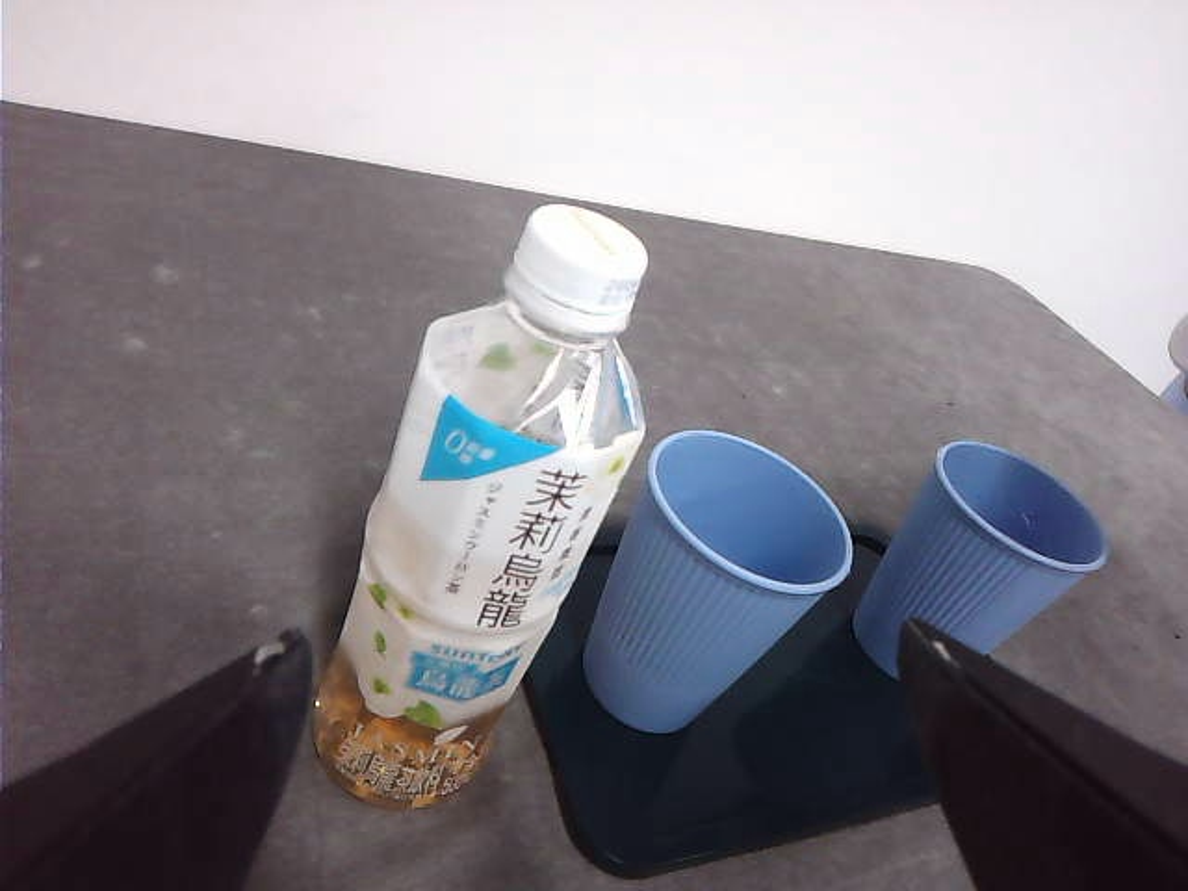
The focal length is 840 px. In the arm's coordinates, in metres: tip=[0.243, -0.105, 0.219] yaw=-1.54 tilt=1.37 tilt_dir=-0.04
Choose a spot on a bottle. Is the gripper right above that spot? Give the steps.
Bottle: pixel (522, 426)
Going straight down, the gripper lands: below the image
Error right in the image ≈ -0.016 m
Error up in the image ≈ 0.084 m
Image right, in the arm's axes = (cos(yaw), sin(yaw)) = (cos(-1.54), sin(-1.54)) = (0.031, -1.000)
Image up, in the arm's axes = (-sin(yaw), cos(yaw)) = (1.000, 0.031)
Move = error right · image right + error up · image up = -0.016 · (0.031, -1.000) + 0.084 · (1.000, 0.031) = (0.084, 0.019) m
Goal = tip + move = (0.243, -0.105) + (0.084, 0.019) = (0.327, -0.086) m
Length of the move = √(0.084² + 0.019²) = 0.086 m
Lined up (within 0.02 m)? 0.086 ≥ 0.02, so no
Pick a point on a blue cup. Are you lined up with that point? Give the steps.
Blue cup: pixel (736, 542)
Going straight down, the gripper lands: below the image
Error right in the image ≈ 0.095 m
Error up in the image ≈ 0.194 m
Image right, in the arm's axes = (cos(yaw), sin(yaw)) = (cos(-1.54), sin(-1.54)) = (0.031, -1.000)
Image up, in the arm's axes = (-sin(yaw), cos(yaw)) = (1.000, 0.031)
Move = error right · image right + error up · image up = 0.095 · (0.031, -1.000) + 0.194 · (1.000, 0.031) = (0.197, -0.089) m
Goal = tip + move = (0.243, -0.105) + (0.197, -0.089) = (0.440, -0.194) m
Length of the move = √(0.197² + (-0.089)²) = 0.216 m
Lined up (within 0.02 m)? 0.216 ≥ 0.02, so no
